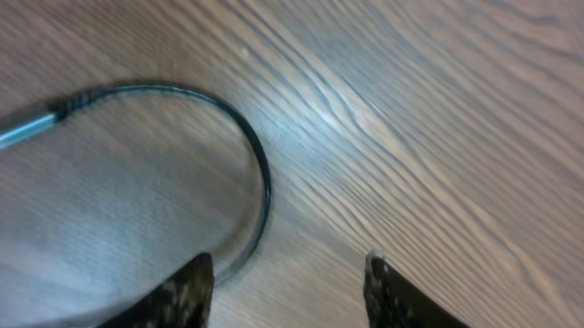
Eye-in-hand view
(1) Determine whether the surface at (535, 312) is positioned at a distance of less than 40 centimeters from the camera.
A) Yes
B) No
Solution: A
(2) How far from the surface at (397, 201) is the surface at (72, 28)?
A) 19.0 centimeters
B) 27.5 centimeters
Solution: A
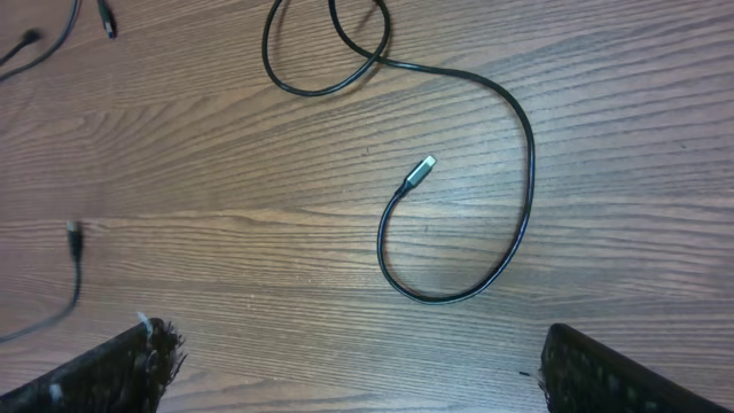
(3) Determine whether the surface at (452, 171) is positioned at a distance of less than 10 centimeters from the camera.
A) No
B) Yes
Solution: A
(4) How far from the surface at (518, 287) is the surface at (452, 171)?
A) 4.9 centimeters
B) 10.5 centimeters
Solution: B
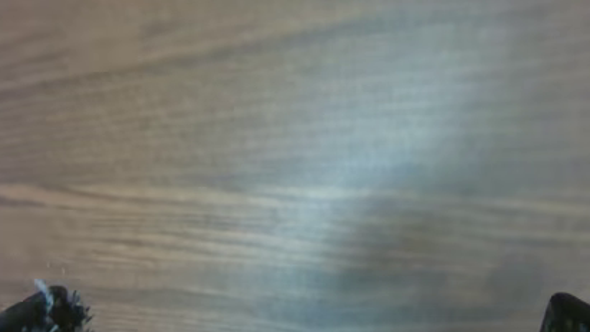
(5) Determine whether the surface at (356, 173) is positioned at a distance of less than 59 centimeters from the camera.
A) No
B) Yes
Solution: B
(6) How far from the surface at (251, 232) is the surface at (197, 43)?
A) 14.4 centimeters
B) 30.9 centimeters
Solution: A
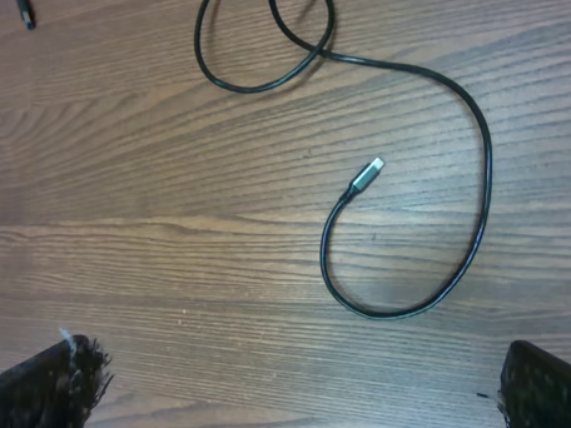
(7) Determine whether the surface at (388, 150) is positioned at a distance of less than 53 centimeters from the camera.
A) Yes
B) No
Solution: A
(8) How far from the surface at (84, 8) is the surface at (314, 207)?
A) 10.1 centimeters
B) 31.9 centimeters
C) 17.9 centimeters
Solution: B
